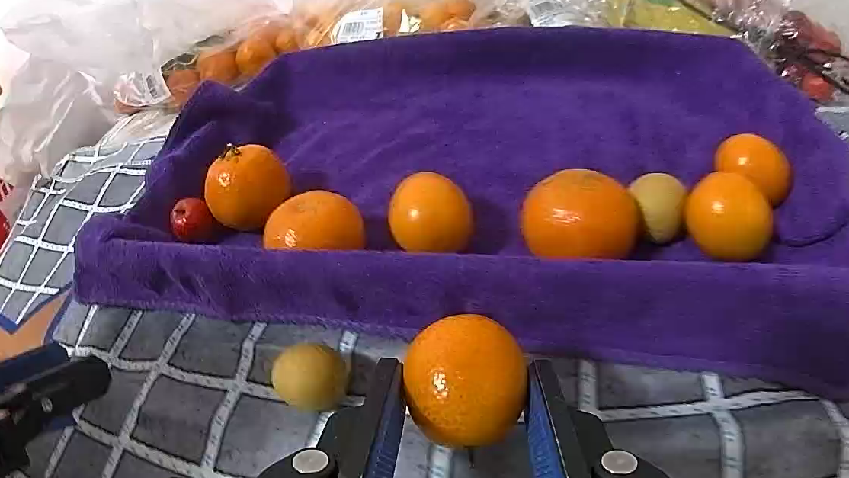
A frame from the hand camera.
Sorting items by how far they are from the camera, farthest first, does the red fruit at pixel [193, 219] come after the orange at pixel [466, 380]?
no
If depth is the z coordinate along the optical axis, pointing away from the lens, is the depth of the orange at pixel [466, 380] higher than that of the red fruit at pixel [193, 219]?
no
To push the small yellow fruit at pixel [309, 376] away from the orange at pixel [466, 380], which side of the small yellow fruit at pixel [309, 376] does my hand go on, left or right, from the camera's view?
right
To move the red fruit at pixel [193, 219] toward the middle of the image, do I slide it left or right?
right
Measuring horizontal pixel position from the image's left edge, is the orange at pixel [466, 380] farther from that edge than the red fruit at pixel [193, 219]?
yes
